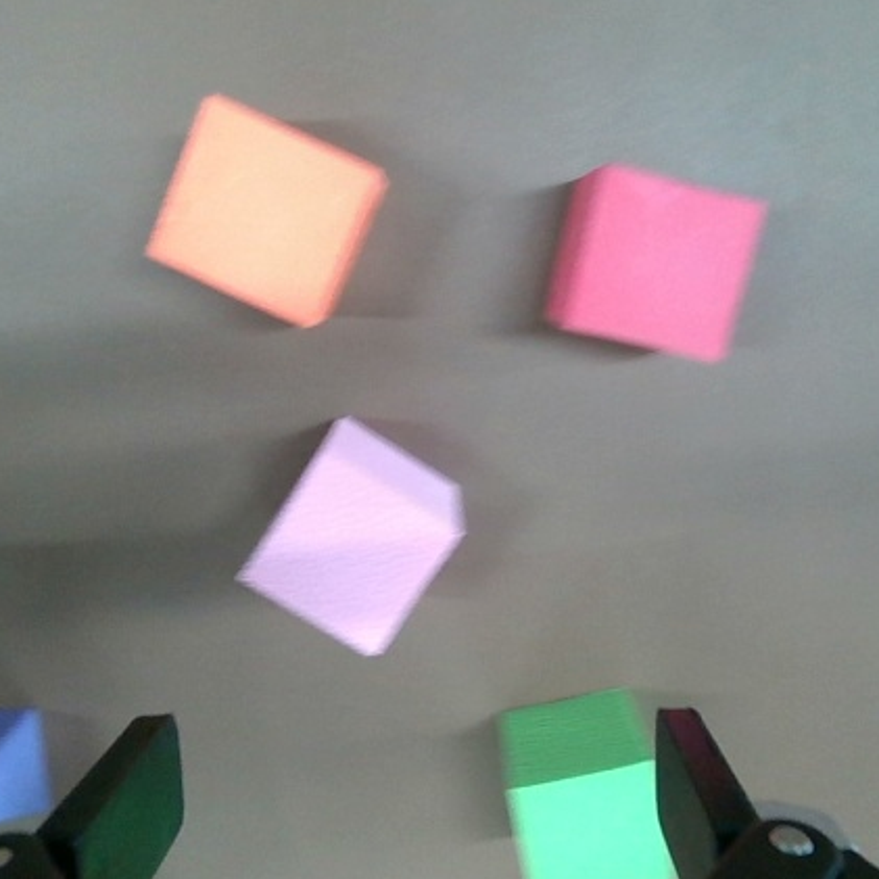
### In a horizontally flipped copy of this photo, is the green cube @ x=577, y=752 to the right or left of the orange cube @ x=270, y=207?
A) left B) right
A) left

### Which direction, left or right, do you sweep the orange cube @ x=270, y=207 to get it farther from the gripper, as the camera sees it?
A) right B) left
B) left

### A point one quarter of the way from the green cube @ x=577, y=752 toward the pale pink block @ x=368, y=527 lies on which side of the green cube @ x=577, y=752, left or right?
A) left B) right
A) left

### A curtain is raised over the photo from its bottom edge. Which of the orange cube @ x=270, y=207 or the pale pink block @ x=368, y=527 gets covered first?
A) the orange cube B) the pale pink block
B) the pale pink block

